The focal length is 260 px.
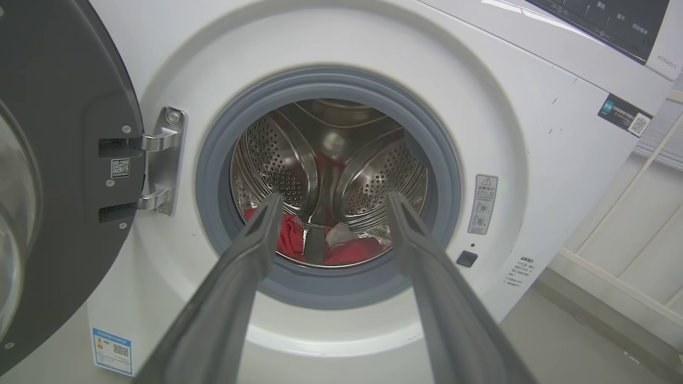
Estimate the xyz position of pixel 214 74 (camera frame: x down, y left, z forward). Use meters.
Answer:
(-0.120, 0.136, 0.285)

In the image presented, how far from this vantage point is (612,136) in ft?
0.913

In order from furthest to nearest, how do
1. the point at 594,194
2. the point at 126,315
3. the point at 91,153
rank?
the point at 126,315 → the point at 594,194 → the point at 91,153

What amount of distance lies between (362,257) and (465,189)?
25.9 centimetres

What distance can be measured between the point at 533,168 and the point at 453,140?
9.6 cm

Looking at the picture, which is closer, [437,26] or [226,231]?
[437,26]

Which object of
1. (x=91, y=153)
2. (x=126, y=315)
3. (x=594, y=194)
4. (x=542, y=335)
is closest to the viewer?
(x=91, y=153)

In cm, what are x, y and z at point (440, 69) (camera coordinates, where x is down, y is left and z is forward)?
(-12.0, -10.6, 27.2)

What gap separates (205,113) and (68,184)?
143 millimetres

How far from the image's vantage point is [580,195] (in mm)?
305

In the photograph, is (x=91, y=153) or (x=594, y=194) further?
(x=594, y=194)

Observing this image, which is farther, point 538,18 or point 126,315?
point 126,315

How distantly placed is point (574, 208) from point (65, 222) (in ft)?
1.801

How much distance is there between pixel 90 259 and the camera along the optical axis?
272mm

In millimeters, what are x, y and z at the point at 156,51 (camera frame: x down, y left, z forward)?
(-135, 184, 260)

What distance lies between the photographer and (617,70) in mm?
256

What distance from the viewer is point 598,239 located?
1453 mm

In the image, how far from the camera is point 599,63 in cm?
25.4

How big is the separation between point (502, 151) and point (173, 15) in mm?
377

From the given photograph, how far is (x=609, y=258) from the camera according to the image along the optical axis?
141.8 cm

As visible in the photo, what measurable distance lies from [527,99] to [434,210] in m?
0.164

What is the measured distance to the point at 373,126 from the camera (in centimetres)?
67.9

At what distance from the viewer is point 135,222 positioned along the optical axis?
0.337m
